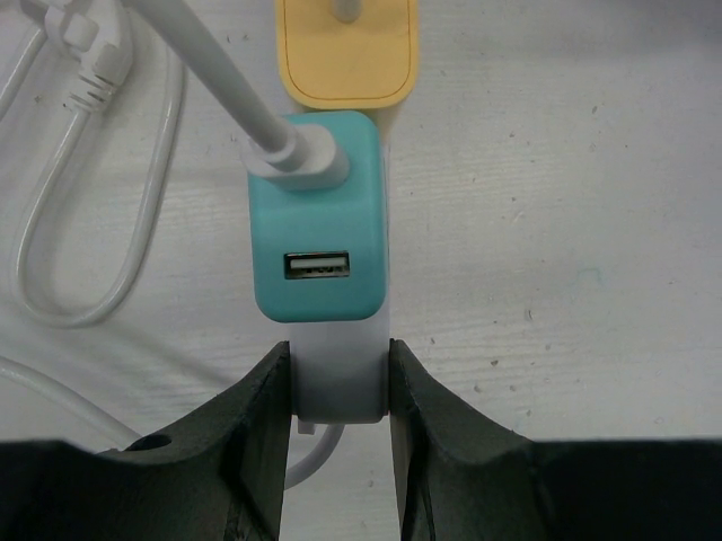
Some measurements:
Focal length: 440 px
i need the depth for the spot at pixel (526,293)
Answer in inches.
The spot at pixel (526,293) sits about 8.5 inches away.
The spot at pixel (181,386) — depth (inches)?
Its depth is about 8.0 inches.
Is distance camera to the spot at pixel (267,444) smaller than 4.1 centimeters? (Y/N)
N
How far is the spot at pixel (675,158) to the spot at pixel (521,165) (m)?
My estimate is 0.081 meters.
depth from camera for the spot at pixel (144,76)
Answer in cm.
Maybe 19.6 centimeters.
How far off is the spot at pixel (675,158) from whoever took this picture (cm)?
That's 21.9 centimeters.
